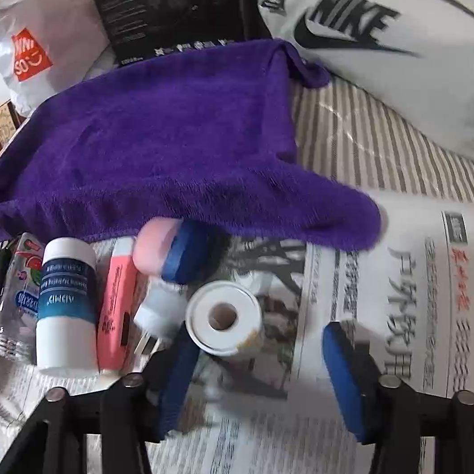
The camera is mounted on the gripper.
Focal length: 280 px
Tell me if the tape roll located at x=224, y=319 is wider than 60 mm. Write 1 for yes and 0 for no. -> 0
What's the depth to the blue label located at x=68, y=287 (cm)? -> 12 cm
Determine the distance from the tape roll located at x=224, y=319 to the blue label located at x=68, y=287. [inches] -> 3 in
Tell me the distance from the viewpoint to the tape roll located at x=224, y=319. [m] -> 0.11 m
